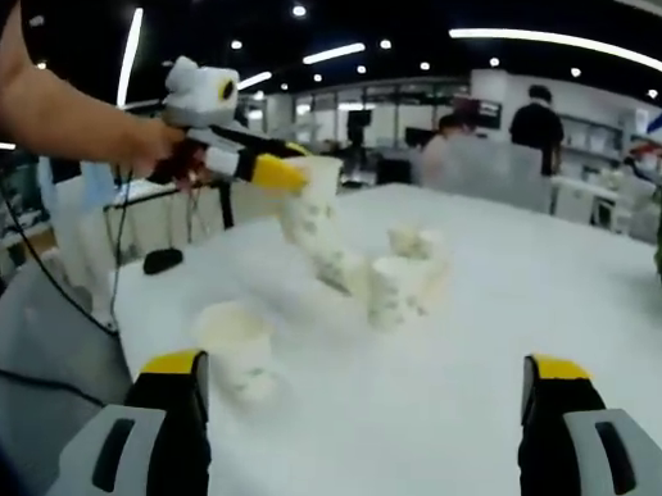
The 3D distance between the held cup at column 311, row 201 and the table at column 554, row 310 comes to 16 in.
The estimated depth of the surface at column 500, row 144 from the camera is 36 in.
In camera coordinates, the held cup at column 311, row 201 has a depth of 10 in.
The distance from the surface at column 272, row 64 to the surface at column 353, row 69 is 67 in.
The camera is separated from the surface at column 323, row 68 by 191 in.
The table at column 554, row 310 appears at a camera distance of 13 in.
The nearer to the camera, of the surface at column 226, row 330 and the surface at column 353, row 69, is the surface at column 226, row 330.
